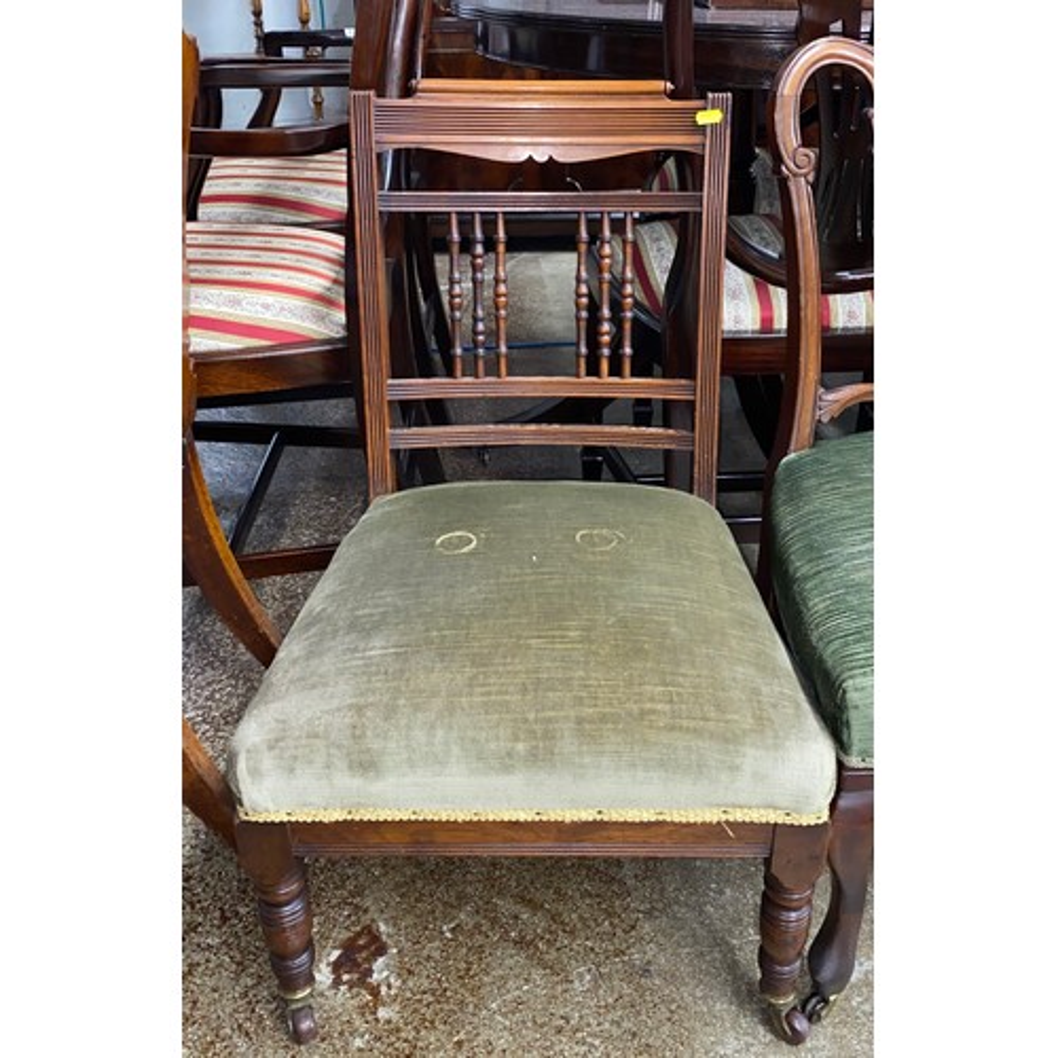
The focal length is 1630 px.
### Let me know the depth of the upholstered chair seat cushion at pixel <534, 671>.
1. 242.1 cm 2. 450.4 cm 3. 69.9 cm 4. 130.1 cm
4

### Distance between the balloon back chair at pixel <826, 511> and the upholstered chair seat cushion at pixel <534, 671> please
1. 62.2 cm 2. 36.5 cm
2

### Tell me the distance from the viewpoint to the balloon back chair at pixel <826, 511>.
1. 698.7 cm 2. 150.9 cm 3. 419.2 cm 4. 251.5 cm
2

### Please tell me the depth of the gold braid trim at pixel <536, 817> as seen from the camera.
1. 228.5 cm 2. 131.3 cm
2

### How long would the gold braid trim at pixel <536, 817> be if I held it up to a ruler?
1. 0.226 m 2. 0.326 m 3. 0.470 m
3

